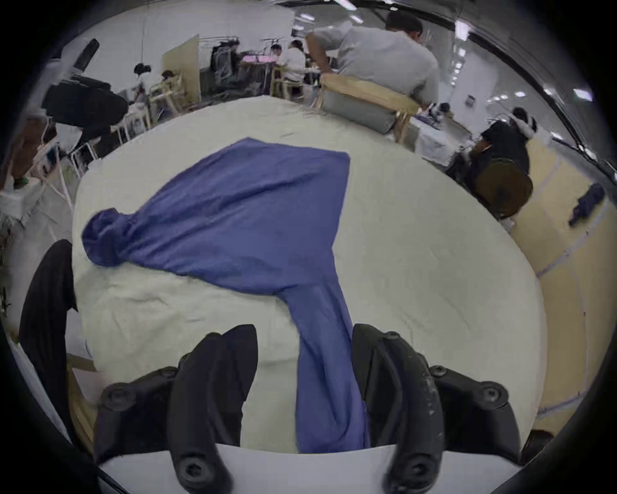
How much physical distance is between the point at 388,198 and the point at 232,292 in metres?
0.375

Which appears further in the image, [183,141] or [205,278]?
[183,141]

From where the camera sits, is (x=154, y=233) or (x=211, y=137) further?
(x=211, y=137)

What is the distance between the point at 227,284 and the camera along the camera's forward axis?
22.1 centimetres

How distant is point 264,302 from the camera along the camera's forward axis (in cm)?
21.8

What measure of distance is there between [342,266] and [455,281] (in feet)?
0.816

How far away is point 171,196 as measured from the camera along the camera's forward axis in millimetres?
294

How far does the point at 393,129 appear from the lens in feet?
2.675

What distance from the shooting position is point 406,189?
434 mm

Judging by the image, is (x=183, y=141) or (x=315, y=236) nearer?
(x=315, y=236)

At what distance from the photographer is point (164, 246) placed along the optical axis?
0.234m

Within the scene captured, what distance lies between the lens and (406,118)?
2.422 ft

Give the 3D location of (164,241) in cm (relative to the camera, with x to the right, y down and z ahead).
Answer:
(-23.7, -1.0, 23.8)

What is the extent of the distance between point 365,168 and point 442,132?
1.983 meters

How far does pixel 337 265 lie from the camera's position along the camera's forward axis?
265 mm

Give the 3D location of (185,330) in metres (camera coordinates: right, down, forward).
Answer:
(-0.152, 0.102, 0.177)

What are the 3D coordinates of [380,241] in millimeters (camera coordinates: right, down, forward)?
(128, -11, 307)

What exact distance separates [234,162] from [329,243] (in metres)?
0.294

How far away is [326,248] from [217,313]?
17.7 cm

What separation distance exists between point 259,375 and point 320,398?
7.3 centimetres

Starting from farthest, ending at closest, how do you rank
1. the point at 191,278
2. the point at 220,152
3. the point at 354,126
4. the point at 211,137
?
1. the point at 354,126
2. the point at 211,137
3. the point at 220,152
4. the point at 191,278

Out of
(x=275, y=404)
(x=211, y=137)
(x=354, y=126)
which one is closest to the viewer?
(x=275, y=404)

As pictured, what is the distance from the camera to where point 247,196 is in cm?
31.9
